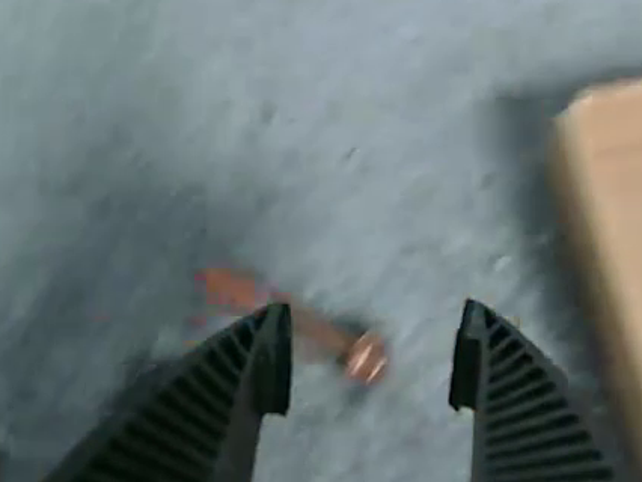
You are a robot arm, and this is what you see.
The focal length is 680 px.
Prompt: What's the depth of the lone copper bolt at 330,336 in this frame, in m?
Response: That's 0.232 meters.

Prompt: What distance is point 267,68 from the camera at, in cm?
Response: That's 27.6 centimeters.

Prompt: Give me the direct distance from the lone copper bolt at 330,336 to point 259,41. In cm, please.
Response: Around 12.9 centimeters, point to point.

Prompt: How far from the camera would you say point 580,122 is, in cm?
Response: 20.9 centimeters from the camera.

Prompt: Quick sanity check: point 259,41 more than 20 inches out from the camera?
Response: No.

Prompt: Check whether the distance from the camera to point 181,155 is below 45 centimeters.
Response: Yes.

